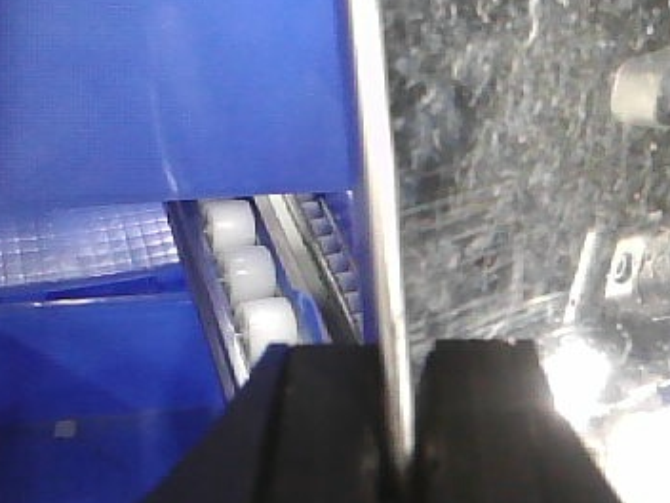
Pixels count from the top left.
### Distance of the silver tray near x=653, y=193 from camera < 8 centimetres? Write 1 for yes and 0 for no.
0

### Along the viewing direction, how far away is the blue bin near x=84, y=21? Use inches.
14.9 inches.

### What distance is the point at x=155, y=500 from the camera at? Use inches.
3.3 inches.

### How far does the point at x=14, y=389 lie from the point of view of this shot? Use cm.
130.4 centimetres.

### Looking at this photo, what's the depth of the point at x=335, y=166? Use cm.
49.5 centimetres.

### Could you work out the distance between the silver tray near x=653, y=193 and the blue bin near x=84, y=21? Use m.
0.272 metres.

